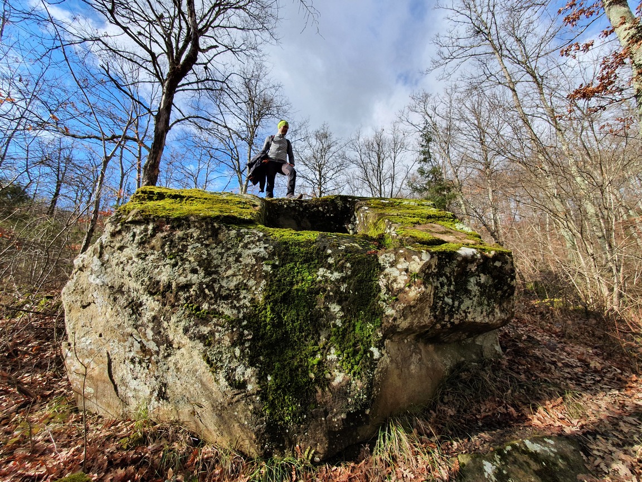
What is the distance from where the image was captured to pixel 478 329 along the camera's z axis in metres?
2.77

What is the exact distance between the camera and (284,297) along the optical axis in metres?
2.38

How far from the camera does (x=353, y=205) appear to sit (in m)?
4.26

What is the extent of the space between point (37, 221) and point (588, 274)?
1016cm

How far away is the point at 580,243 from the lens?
188 inches

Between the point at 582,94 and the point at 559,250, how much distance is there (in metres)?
3.87

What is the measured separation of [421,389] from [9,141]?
26.1 ft

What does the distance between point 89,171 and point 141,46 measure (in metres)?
3.79

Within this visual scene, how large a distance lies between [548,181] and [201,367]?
264 inches

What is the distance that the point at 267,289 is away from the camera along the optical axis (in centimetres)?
239

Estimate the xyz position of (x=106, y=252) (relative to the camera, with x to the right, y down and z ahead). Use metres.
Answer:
(-2.19, 0.12, 2.54)

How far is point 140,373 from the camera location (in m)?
2.32

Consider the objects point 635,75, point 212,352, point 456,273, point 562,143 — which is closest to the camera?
point 212,352

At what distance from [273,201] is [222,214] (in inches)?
57.5

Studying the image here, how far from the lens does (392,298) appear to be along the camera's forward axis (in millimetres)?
2436

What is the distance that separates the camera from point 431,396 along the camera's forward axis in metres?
2.62

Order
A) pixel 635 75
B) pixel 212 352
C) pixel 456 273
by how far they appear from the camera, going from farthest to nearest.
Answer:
pixel 635 75 > pixel 456 273 > pixel 212 352

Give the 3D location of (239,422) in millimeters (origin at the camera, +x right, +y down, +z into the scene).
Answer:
(-687, 1533, 2111)

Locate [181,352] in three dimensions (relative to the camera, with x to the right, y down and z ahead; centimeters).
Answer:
(-124, 99, 222)

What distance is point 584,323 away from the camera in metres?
4.29

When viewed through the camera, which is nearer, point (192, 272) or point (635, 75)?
point (192, 272)

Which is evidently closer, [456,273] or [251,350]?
[251,350]

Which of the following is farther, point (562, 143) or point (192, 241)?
point (562, 143)
